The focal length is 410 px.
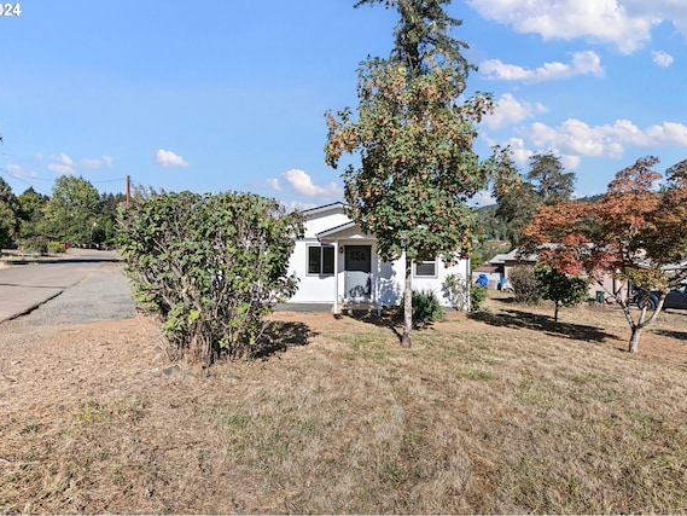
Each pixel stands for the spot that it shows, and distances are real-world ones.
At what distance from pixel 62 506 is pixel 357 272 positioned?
11.7m

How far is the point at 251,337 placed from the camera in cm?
621

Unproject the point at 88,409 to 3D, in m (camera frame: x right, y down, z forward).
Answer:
(-2.73, 1.62, 4.46)

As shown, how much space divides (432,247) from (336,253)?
6223mm

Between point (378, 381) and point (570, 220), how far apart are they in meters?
6.30

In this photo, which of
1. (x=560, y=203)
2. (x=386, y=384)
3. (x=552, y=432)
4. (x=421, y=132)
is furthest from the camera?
(x=560, y=203)

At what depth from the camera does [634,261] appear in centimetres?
901

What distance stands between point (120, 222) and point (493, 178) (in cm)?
666

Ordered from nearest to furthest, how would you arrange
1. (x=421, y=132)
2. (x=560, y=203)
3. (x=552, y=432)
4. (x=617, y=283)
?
(x=552, y=432) < (x=421, y=132) < (x=560, y=203) < (x=617, y=283)

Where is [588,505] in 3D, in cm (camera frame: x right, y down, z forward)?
(179, 181, 297)

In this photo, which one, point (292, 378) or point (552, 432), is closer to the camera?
point (552, 432)

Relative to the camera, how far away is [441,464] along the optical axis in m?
3.49

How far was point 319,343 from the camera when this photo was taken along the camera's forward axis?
330 inches

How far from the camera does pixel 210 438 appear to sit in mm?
3890

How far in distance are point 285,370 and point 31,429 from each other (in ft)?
10.2

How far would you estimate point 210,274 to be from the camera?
221 inches

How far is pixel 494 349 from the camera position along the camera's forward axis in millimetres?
8238

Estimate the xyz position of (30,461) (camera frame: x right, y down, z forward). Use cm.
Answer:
(-253, 164, 339)

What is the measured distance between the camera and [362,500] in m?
2.97

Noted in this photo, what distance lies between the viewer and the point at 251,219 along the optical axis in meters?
5.86

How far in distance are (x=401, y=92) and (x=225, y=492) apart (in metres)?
7.42

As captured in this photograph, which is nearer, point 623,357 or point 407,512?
point 407,512

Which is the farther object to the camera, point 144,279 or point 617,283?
point 617,283
